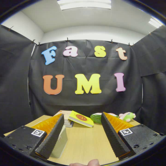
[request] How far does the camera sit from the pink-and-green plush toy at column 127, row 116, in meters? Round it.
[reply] 0.58 m
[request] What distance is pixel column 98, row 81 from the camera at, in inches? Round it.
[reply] 40 in
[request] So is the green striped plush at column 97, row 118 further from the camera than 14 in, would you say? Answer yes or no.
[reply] Yes
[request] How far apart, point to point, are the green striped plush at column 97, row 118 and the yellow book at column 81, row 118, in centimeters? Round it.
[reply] 16 cm
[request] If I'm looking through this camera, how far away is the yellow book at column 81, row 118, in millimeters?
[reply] 649 mm
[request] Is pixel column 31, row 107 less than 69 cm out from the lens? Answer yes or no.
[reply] No
